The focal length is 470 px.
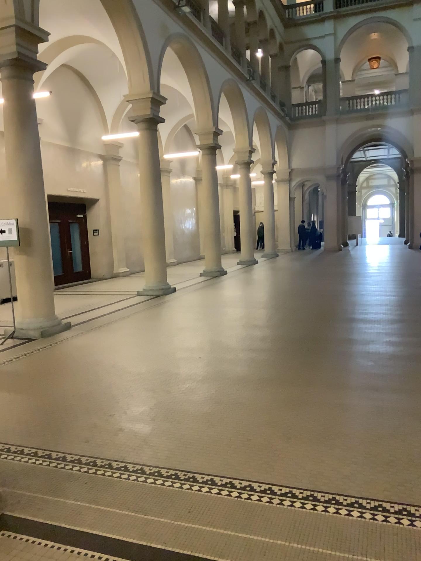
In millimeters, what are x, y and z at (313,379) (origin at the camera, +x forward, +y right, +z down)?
(4582, 1023, 1032)

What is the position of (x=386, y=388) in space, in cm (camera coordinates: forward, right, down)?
(422, 160, 103)

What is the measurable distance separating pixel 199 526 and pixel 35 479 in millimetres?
1191

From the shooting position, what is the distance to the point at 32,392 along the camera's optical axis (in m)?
4.53

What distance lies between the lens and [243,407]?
3990mm

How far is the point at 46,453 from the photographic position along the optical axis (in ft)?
10.8

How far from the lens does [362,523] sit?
2410 mm

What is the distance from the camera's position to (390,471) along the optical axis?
2.89m

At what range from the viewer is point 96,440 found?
3.47 m

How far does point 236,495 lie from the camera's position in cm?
270

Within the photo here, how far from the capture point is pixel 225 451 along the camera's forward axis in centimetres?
324

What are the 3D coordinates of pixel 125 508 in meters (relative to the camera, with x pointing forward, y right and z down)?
(2.62, -0.48, 1.32)

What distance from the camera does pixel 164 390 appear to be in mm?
4473

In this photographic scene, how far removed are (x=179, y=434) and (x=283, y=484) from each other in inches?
39.3
